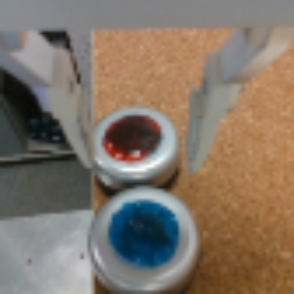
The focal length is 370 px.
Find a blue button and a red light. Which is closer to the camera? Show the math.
Blue button: pixel (145, 232), depth: about 21.8 cm
Red light: pixel (131, 138), depth: about 26.7 cm
Comparison: 21.8 < 26.7
Closer: blue button
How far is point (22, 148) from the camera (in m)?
1.819
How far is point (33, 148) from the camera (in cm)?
186.5
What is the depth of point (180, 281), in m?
0.212
